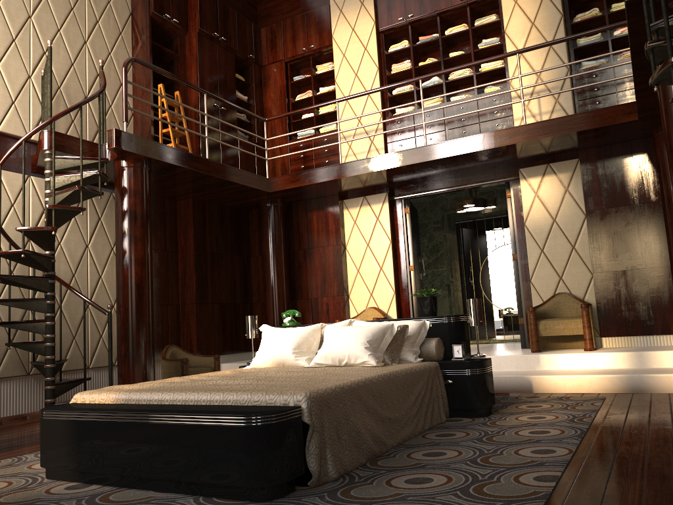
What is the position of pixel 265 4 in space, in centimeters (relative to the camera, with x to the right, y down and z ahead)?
(-102, -357, 838)

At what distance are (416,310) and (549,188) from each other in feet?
6.47

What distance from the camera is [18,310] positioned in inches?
197

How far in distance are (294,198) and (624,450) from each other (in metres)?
5.07

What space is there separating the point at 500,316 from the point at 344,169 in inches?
128

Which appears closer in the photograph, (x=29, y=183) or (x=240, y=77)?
(x=29, y=183)

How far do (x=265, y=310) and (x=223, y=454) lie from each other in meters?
4.78

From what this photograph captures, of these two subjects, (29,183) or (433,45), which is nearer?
(29,183)

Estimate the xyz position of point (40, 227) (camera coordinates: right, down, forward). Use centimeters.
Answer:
(-219, -18, 432)

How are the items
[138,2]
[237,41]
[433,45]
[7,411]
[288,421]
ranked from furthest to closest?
1. [237,41]
2. [433,45]
3. [138,2]
4. [7,411]
5. [288,421]

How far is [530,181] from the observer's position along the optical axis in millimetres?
6025

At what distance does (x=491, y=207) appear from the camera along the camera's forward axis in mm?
7221

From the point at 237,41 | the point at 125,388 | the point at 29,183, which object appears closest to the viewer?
the point at 125,388

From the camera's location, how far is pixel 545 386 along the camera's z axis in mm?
4668

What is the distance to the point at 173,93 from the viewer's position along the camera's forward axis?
271 inches

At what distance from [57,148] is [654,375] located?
500 cm

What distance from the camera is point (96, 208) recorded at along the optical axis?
584 centimetres

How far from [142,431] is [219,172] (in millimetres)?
3872

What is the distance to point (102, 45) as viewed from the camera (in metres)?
6.14

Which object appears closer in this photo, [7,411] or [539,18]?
[7,411]

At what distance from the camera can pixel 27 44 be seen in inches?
212

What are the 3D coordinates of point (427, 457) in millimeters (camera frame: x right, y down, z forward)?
(422, 951, 2699)

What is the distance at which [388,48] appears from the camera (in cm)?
723
